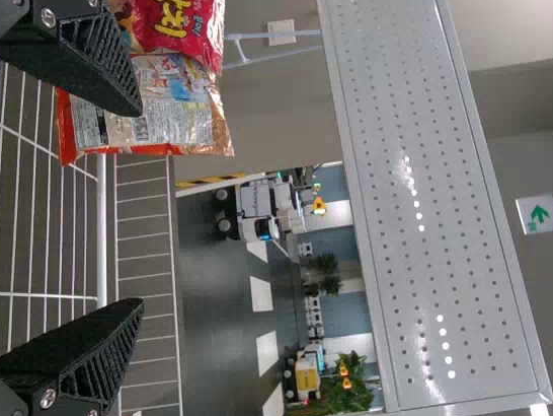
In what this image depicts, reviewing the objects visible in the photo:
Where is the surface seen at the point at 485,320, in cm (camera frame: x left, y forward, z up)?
(-25.3, 46.8, -13.6)

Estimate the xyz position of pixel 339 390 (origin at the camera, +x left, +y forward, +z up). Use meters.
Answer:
(-1.204, 7.505, -3.459)

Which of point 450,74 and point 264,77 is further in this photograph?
point 264,77

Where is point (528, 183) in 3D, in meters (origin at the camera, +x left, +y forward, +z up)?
(-1.511, 2.306, 0.149)

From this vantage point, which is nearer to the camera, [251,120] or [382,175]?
[382,175]

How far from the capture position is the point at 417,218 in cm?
50.6

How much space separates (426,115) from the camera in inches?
21.44

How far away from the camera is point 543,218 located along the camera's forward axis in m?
2.268

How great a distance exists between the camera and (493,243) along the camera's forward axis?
49.0 centimetres

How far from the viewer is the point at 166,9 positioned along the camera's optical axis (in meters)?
0.548

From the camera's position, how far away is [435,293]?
48.2 cm

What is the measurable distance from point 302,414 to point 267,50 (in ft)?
22.515

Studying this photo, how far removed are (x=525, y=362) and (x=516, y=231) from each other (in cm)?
215.4

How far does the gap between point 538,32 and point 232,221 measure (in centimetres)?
349.3

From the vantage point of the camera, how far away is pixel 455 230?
1.634 ft

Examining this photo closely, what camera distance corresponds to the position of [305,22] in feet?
5.774

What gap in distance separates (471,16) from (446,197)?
153.2 cm

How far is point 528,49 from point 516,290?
153.5cm

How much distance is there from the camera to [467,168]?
51.8 centimetres

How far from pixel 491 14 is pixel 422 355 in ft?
5.646

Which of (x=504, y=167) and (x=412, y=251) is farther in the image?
(x=504, y=167)
